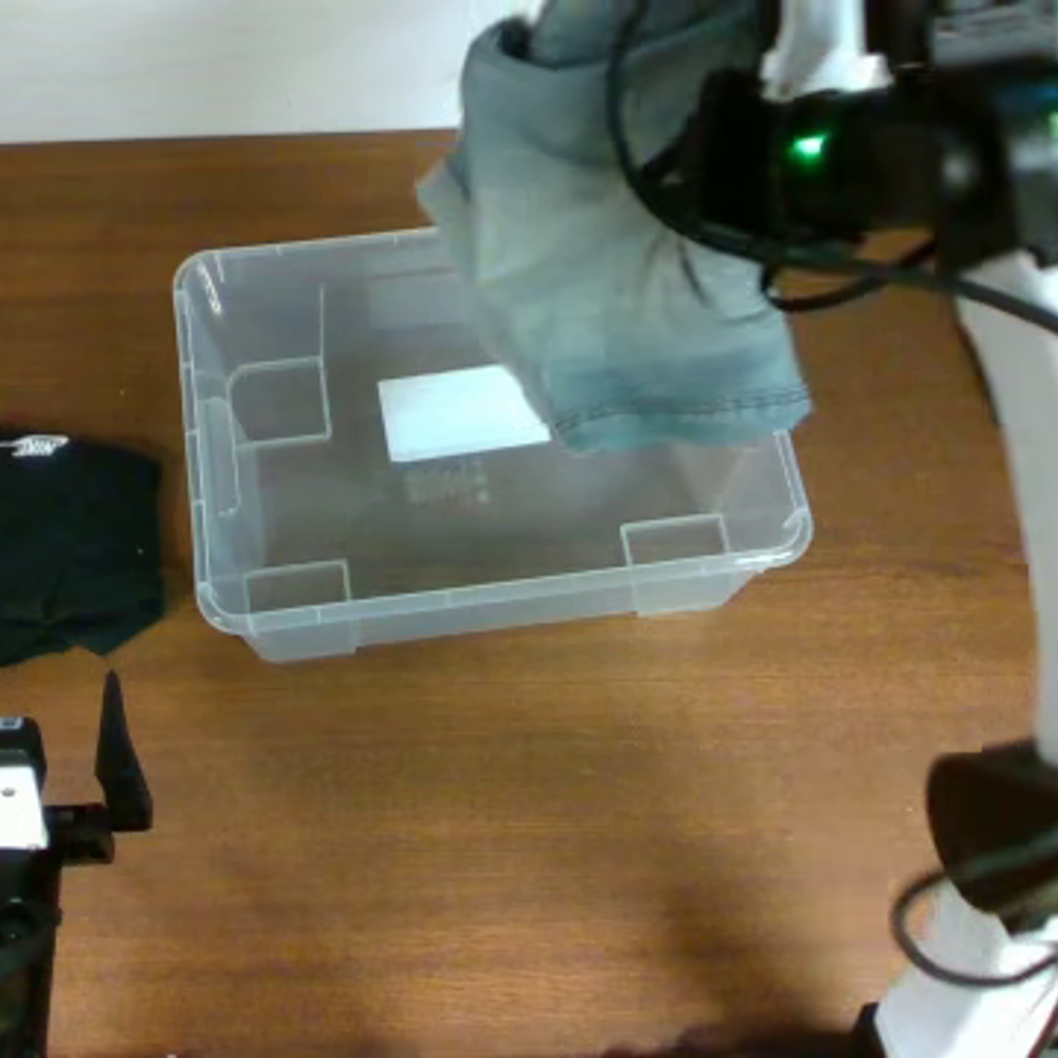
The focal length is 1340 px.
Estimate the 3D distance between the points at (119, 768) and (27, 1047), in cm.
14.1
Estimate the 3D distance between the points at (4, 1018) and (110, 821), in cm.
14.5
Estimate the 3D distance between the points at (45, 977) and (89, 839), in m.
0.07
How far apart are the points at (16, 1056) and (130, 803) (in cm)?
13.7
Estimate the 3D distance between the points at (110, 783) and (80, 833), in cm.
3.0
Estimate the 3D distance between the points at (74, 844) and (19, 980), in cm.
9.9
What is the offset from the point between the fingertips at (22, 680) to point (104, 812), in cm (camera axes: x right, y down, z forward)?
5.2, 7.0, -2.3
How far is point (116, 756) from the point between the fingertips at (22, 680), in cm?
9.2
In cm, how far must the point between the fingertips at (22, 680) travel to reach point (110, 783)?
9.4
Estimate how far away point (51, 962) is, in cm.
68.4
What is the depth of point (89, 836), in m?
0.70
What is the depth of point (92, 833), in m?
0.70
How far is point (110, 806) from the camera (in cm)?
72.7
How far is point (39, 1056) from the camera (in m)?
0.67
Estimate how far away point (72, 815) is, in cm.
69.9
